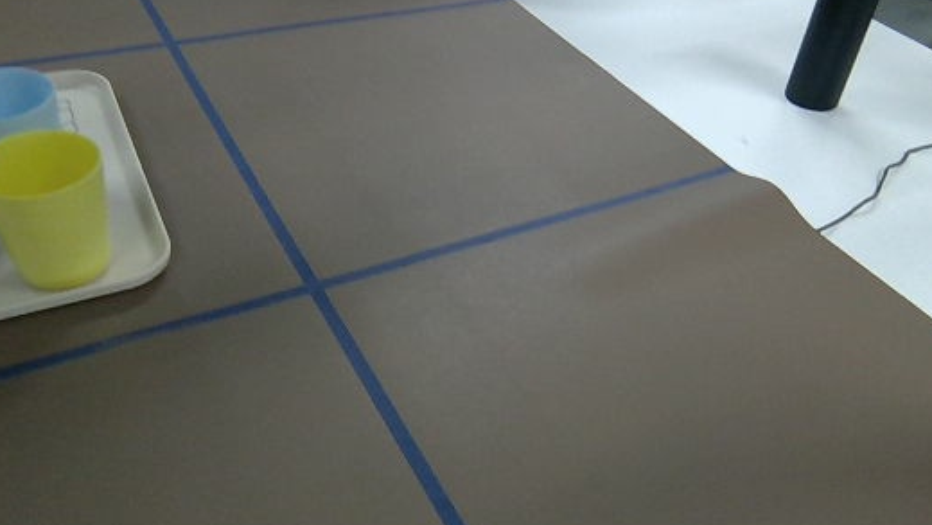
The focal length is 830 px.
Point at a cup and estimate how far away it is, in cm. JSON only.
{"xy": [56, 247], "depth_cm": 52.1}
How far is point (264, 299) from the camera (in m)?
0.564
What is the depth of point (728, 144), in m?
0.995
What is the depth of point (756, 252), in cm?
65.9
